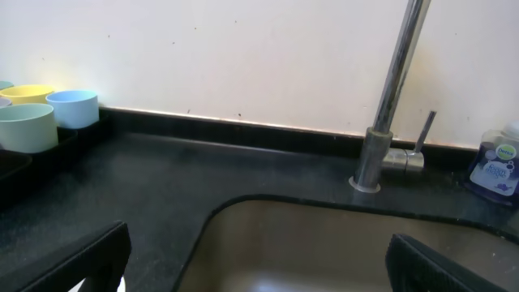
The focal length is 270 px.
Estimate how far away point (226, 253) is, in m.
0.368
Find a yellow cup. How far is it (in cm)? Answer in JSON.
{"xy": [24, 93], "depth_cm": 48.0}
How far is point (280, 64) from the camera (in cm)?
45.3
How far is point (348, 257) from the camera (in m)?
0.398
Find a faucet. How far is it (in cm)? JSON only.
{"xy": [381, 157], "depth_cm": 38.1}
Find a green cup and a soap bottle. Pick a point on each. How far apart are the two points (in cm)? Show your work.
Green cup: pixel (27, 124), depth ≈ 36.5 cm
Soap bottle: pixel (492, 178), depth ≈ 39.3 cm
Offset across the image ≈ 67.3 cm
Depth offset = 39.3 - 36.5 = 2.8 cm
Distance = sqrt(offset across the image^2 + depth offset^2) = sqrt(67.3^2 + 2.8^2) = 67.4 cm
